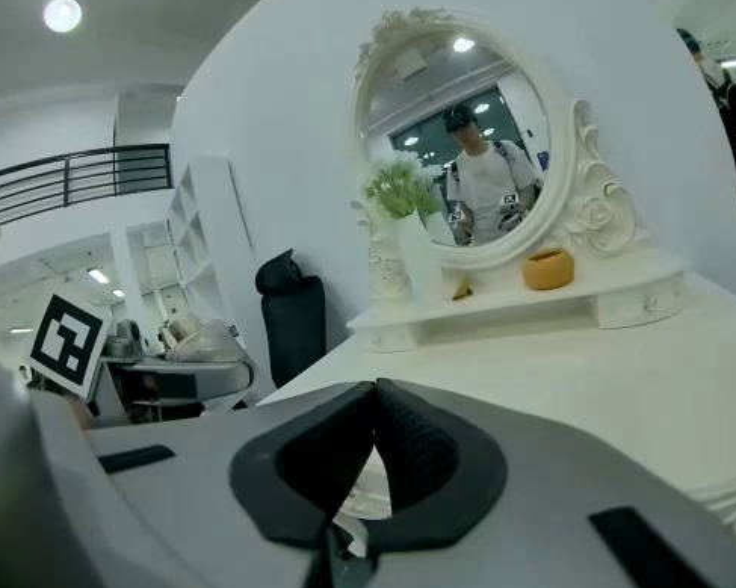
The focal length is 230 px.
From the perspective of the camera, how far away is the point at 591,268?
0.318 meters

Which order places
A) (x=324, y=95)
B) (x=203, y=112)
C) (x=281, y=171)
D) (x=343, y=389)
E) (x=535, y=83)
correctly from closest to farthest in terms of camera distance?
(x=343, y=389) < (x=535, y=83) < (x=324, y=95) < (x=281, y=171) < (x=203, y=112)

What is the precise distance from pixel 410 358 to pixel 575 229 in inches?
17.40

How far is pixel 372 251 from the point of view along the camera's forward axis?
2.085 feet

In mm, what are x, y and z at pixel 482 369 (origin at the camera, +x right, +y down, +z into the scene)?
(198, 136, 367)

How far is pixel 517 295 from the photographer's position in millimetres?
377

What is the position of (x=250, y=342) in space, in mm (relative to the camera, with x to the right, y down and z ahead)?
(-633, 269, 1163)

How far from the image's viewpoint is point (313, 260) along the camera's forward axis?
3.114 feet

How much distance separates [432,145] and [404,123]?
0.103 meters

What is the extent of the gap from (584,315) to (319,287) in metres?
0.785

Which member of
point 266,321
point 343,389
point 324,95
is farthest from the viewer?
point 266,321

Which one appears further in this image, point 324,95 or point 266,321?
point 266,321

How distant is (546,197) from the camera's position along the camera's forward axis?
1.158 feet

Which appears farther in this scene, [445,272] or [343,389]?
[445,272]

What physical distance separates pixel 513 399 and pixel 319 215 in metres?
0.839

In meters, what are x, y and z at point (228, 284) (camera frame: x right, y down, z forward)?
(-0.757, -0.036, 1.145)

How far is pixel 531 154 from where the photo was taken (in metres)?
0.362

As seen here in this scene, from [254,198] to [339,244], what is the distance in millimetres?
684

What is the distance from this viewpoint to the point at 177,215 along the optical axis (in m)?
1.443

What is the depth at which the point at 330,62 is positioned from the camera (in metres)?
0.593

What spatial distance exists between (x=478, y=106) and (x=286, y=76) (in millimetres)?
918

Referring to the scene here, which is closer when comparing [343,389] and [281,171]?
[343,389]

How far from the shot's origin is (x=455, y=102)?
16.37 inches
